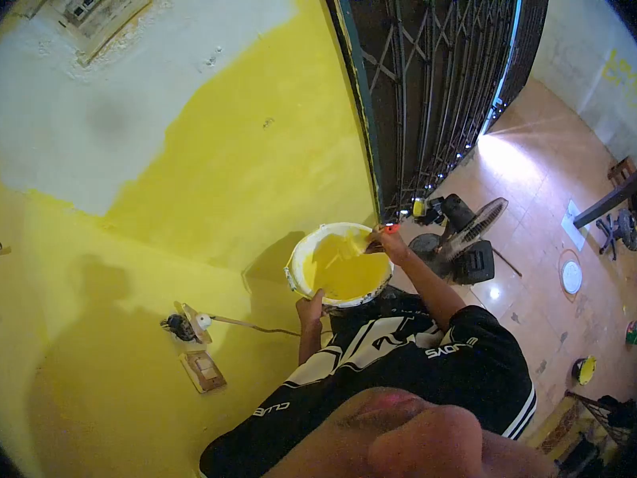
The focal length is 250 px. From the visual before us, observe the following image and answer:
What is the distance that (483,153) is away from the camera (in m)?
1.837

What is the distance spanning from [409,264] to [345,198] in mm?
501

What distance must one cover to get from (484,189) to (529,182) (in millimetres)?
569

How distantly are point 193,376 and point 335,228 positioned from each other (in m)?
0.580

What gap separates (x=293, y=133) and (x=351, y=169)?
357 millimetres

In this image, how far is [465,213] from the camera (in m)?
0.858

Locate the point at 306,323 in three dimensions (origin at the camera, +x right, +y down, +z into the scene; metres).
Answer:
(-0.025, 0.192, 0.531)

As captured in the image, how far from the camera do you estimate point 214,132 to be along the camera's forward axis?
1.341 feet

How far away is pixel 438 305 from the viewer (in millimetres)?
464

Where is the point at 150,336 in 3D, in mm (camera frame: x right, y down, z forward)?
(-279, 165, 313)

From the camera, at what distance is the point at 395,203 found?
4.910ft

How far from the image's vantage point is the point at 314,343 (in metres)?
0.531

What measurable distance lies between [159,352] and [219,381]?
120 mm

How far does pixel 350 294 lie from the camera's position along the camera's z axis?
0.839m

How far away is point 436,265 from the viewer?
1.634 m

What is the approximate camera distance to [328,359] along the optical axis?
0.361 meters

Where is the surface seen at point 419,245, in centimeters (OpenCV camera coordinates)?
(74.6, 5.3, 169.5)
